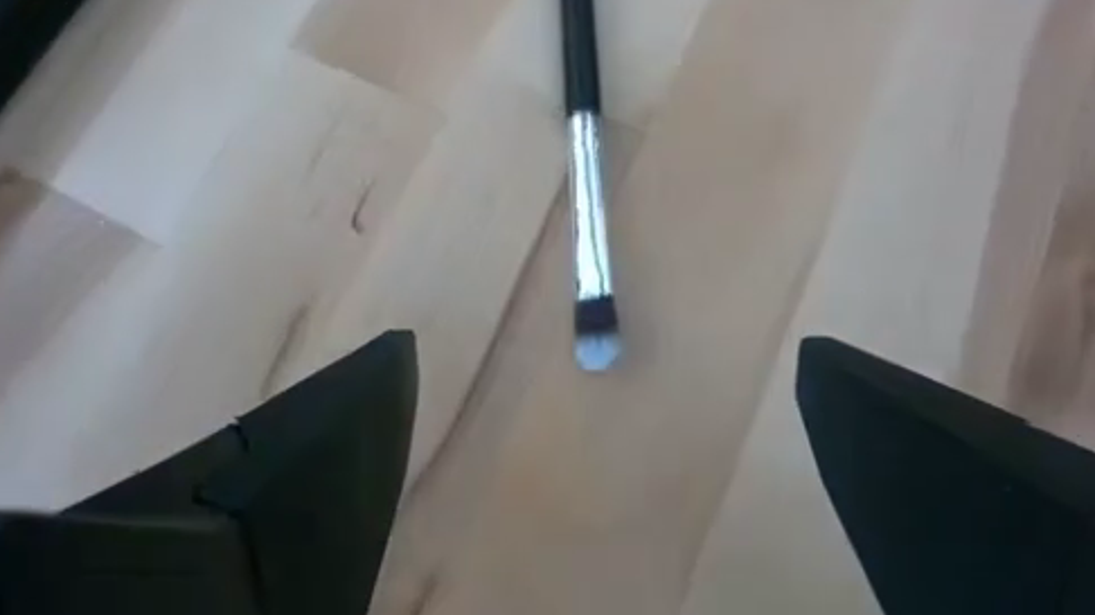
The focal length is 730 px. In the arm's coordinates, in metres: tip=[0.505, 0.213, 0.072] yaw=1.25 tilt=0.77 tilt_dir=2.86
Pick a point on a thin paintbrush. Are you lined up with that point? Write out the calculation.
Thin paintbrush: pixel (598, 341)
Spot straight below the gripper: (601, 413)
Error right in the image ≈ 0.000 m
Error up in the image ≈ 0.014 m
Image right, in the arm's axes = (cos(yaw), sin(yaw)) = (cos(1.25), sin(1.25)) = (0.315, 0.949)
Image up, in the arm's axes = (-sin(yaw), cos(yaw)) = (-0.949, 0.315)
Move = error right * image right + error up * image up = 0.000 * (0.315, 0.949) + 0.014 * (-0.949, 0.315) = (-0.013, 0.004) m
Target = tip + move = (0.505, 0.213) + (-0.013, 0.004) = (0.492, 0.217) m
Length of the move = sqrt((-0.013)^2 + 0.004^2) = 0.014 m
Lined up (within 0.02 m)? 0.014 < 0.02, so yes
